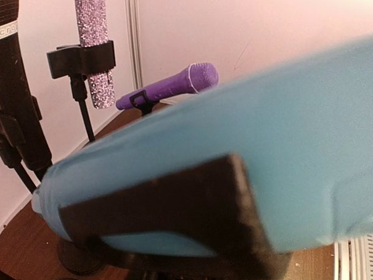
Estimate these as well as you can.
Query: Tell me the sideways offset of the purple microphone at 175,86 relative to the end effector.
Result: Left by 0.012 m.
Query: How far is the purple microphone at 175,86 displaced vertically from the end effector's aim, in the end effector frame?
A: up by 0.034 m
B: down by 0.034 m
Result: A
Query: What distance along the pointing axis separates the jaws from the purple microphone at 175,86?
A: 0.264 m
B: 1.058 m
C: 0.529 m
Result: A
